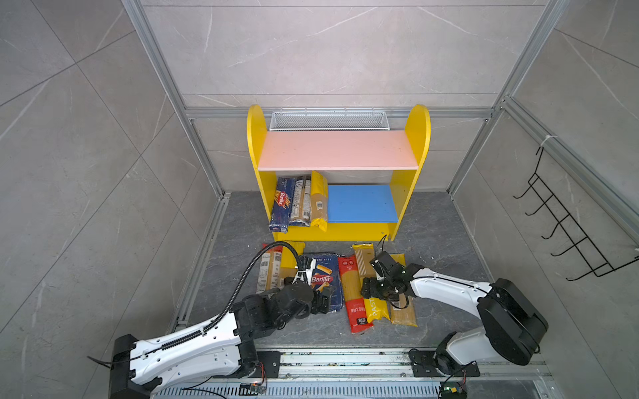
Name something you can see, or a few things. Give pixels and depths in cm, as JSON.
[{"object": "blue Barilla spaghetti box", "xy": [281, 212], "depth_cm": 91.4}, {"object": "aluminium base rail", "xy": [346, 373], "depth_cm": 74.1}, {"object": "yellow shelf unit", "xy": [379, 167], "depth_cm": 73.2}]
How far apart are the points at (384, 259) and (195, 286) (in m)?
0.726
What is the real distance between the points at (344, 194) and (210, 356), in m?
0.698
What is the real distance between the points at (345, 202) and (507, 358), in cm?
67.2
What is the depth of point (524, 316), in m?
0.463
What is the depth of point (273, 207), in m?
0.927
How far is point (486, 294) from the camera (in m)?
0.473
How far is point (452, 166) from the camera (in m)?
1.155
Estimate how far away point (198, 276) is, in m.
0.966
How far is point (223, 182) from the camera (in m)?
1.221
